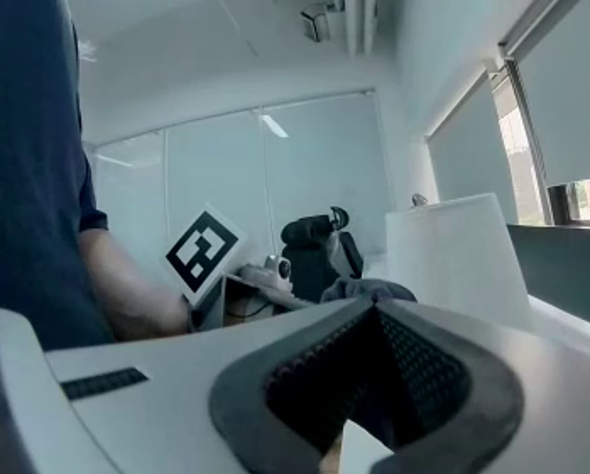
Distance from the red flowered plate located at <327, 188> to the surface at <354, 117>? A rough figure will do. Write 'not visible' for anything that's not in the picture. not visible
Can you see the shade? Yep
